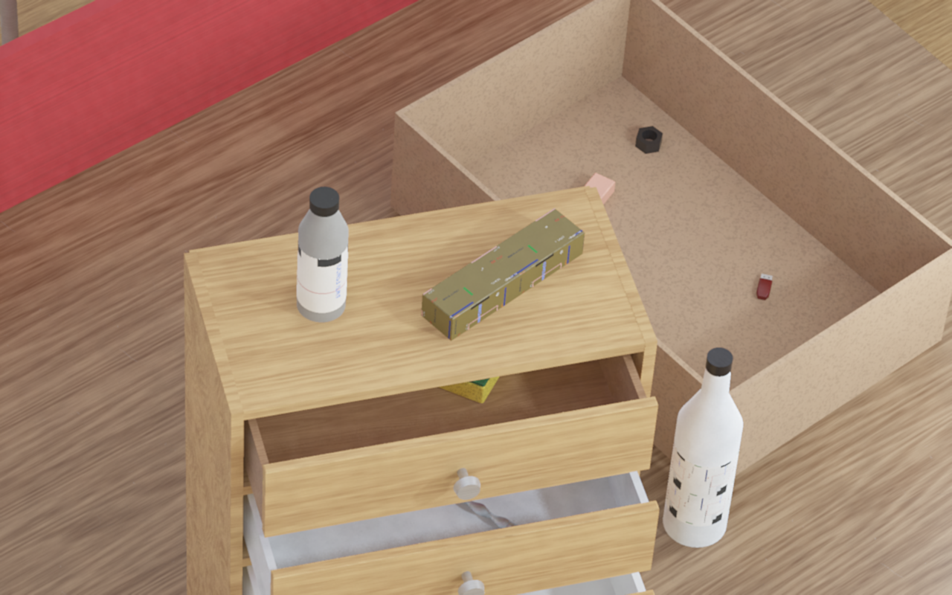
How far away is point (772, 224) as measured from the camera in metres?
4.80

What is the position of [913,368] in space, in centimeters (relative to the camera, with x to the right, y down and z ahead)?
(54.5, 8.8, 465.0)

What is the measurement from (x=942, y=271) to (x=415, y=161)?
671 millimetres

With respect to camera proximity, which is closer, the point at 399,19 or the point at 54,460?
the point at 54,460

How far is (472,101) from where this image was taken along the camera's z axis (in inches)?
187.17

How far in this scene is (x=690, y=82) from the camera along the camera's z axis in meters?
4.84

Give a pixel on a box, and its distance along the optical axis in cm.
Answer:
(502, 274), 384.2 cm

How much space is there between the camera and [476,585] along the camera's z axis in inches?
150.98

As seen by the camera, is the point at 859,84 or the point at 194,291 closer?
the point at 194,291

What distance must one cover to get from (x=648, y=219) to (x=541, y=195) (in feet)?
2.75

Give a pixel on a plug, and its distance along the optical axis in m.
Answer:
[764,287], 4.711 m

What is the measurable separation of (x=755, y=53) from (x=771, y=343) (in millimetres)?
520

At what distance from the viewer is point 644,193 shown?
4.82m

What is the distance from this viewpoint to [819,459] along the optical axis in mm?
4544

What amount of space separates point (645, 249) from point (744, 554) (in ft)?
1.63

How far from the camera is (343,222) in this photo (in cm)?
375.5

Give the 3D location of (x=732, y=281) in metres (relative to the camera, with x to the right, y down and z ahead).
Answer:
(0.324, -0.020, 4.728)

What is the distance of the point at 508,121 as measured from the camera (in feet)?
15.89

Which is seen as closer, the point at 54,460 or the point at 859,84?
the point at 54,460
